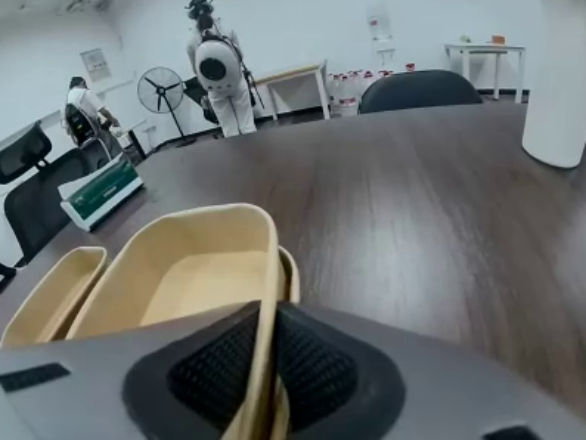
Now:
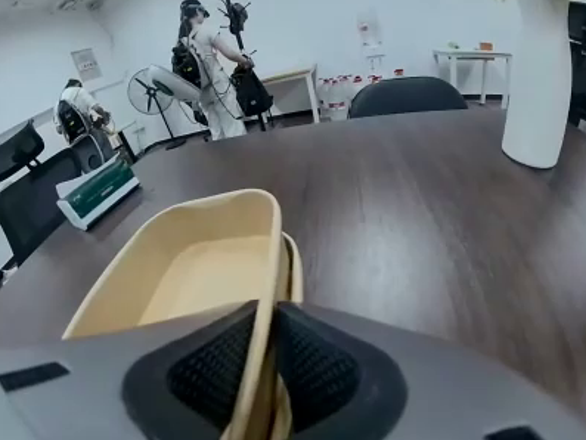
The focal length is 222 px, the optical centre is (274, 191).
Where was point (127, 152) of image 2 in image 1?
[137, 151]
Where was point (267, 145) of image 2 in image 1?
[274, 144]
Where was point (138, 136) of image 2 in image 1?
[148, 135]
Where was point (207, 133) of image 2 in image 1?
[217, 131]
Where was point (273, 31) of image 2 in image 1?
[281, 27]
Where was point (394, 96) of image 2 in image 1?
[406, 91]
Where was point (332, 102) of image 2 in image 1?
[343, 98]
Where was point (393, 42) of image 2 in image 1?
[403, 36]
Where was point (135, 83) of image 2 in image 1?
[144, 82]
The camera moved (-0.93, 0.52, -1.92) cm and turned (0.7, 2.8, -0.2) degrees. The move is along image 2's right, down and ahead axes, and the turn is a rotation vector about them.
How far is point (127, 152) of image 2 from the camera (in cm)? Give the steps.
In image 1: (137, 151)
Lens distortion: too large to triangulate
Depth by eye ≈ 280.5 cm
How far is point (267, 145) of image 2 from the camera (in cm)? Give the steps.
In image 1: (274, 144)
Lens distortion: small
With the camera's turn undone = (274, 144) rotated by (-0.7, -2.8, 0.2) degrees = (263, 147)
Disparity in x = 263 - 267 = -4 px, too small to triangulate
Depth by eye ≈ 46.7 cm
